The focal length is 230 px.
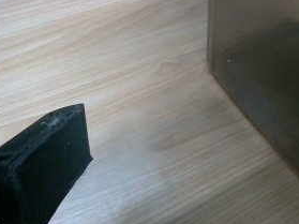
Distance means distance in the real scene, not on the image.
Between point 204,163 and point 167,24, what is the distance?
0.138 metres

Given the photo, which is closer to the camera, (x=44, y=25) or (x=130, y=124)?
(x=130, y=124)

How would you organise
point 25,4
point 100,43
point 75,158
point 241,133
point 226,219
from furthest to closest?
point 25,4, point 100,43, point 241,133, point 226,219, point 75,158

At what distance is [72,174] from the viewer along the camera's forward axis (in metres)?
0.082

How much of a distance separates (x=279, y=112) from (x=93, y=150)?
0.111 m

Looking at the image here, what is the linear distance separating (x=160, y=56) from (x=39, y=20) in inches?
4.92

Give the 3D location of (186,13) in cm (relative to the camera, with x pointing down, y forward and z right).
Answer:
(-9.7, 22.4, 3.7)

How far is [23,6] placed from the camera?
246mm

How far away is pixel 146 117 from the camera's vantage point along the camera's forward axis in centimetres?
16.2

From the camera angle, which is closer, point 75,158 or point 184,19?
point 75,158

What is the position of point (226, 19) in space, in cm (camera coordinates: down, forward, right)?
(-5.0, 12.1, 4.2)

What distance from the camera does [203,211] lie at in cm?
12.6

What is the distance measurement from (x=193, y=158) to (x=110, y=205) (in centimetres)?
5.4

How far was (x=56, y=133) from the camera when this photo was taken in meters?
0.073

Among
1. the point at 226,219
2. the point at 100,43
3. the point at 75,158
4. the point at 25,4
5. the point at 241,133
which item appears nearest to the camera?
the point at 75,158

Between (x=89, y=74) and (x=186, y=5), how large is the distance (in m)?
0.122

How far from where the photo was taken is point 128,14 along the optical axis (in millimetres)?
229

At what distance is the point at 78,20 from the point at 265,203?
216 mm

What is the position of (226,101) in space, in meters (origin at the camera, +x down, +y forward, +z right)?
(-0.008, 0.163, 0.056)

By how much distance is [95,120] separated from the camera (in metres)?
0.164

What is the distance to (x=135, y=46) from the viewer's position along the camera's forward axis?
20.2 centimetres

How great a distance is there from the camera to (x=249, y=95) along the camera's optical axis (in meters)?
0.139
